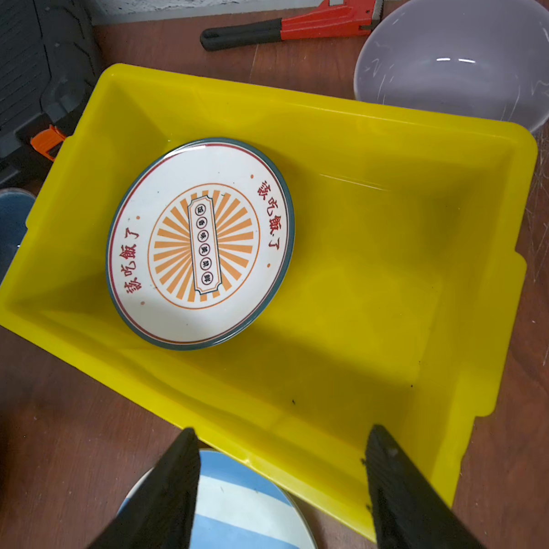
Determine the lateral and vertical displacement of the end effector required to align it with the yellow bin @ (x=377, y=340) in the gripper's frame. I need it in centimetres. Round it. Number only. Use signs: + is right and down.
9, 9
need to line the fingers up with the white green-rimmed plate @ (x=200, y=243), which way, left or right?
left
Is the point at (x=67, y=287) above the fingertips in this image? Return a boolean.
true
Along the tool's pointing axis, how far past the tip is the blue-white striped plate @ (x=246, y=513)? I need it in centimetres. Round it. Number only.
8
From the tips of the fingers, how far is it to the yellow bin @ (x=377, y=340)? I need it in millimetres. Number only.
201
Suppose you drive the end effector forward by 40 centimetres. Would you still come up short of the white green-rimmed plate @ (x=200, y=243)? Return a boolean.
false
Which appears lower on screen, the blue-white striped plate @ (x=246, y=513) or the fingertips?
the blue-white striped plate @ (x=246, y=513)
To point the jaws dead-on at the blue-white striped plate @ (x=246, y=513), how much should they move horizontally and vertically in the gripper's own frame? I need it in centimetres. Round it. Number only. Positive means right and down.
-3, 20
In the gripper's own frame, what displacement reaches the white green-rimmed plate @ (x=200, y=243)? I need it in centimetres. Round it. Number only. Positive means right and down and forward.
-8, 4, 24
